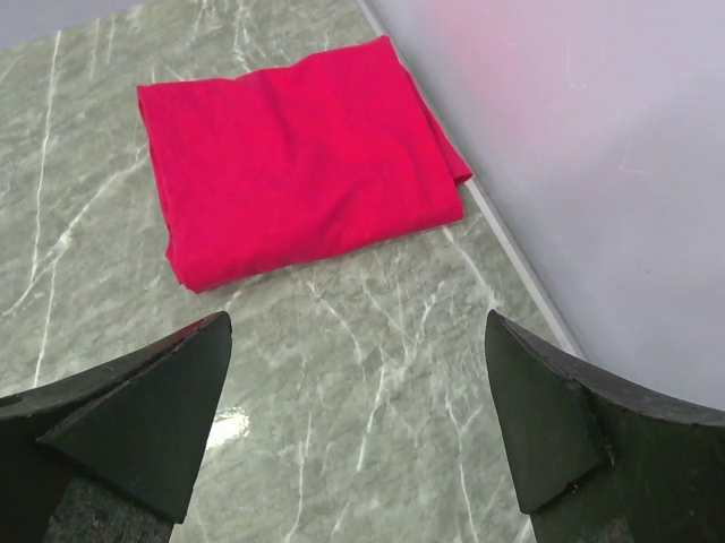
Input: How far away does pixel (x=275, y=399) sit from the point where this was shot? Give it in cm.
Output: 36.1 centimetres.
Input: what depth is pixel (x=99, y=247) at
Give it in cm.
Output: 41.3 centimetres.
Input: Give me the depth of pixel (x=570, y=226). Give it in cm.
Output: 33.8 centimetres.
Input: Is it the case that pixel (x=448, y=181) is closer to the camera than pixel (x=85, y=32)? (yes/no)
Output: Yes.
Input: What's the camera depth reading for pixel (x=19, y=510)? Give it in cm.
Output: 6.4 centimetres.
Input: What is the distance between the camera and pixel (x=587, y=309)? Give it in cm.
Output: 36.1 centimetres.
